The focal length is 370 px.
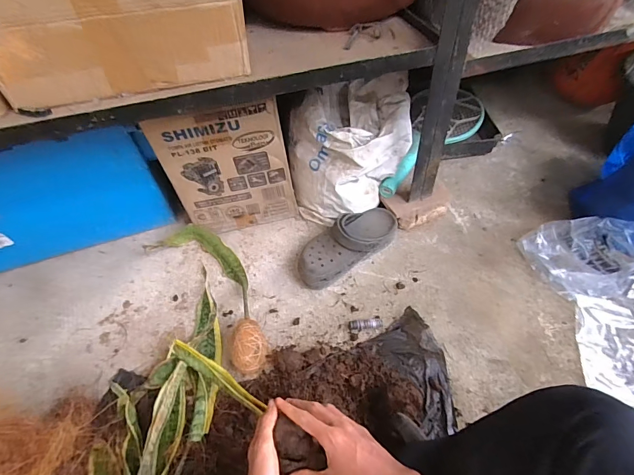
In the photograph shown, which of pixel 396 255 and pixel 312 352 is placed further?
pixel 396 255

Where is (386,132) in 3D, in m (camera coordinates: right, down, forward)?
(0.140, -0.211, 0.737)

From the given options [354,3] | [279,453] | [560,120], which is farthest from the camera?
[560,120]

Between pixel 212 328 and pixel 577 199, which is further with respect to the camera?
pixel 577 199

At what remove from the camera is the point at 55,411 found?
59.5 cm

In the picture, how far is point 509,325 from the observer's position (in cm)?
68.8

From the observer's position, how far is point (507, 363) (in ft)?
2.10

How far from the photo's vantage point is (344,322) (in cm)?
70.4

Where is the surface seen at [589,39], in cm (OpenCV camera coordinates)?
(49.0, -35.6, 65.4)

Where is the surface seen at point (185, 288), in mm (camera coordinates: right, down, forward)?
(-280, 109, 789)

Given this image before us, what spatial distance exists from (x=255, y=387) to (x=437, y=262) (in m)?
0.44

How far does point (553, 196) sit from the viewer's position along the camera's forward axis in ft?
2.76

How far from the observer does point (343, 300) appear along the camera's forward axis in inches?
28.97

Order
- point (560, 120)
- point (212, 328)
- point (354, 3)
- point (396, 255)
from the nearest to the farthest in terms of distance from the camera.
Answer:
point (354, 3), point (212, 328), point (396, 255), point (560, 120)

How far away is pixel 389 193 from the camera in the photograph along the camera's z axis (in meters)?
0.81

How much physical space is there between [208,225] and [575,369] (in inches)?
29.77

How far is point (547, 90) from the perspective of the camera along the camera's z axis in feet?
3.28

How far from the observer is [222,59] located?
0.51m

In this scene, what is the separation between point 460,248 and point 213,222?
545 mm

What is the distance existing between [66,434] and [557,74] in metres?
1.31

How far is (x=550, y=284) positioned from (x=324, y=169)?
51.0cm

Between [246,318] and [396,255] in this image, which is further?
[396,255]

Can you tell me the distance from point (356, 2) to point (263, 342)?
60.2 centimetres
